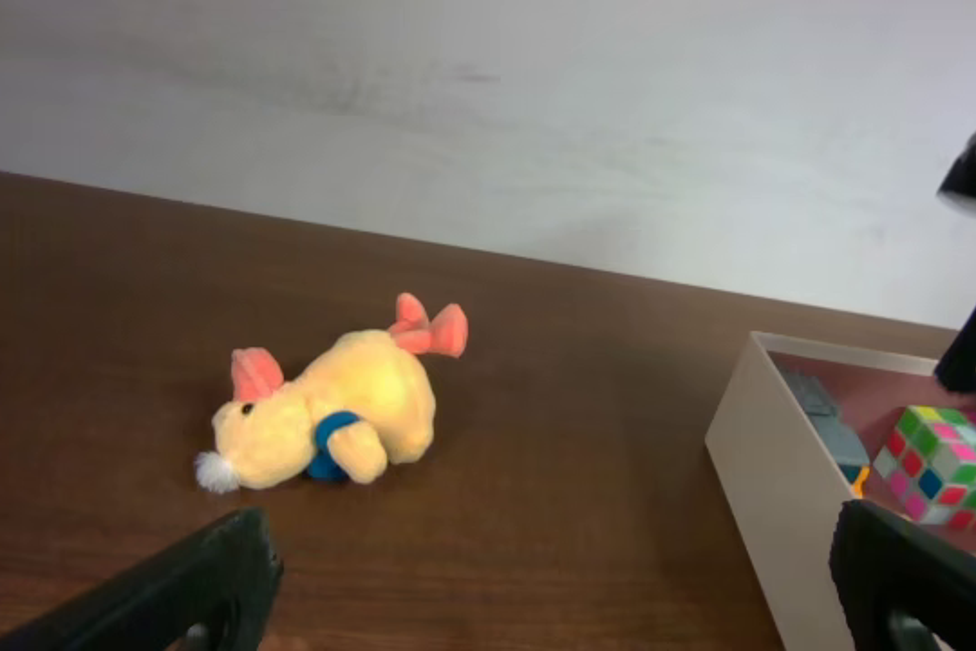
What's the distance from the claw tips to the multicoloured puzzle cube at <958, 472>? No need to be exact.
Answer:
36 centimeters.
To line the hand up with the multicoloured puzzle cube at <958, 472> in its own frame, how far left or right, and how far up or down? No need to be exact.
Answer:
Right: 25 centimeters and down: 17 centimeters.
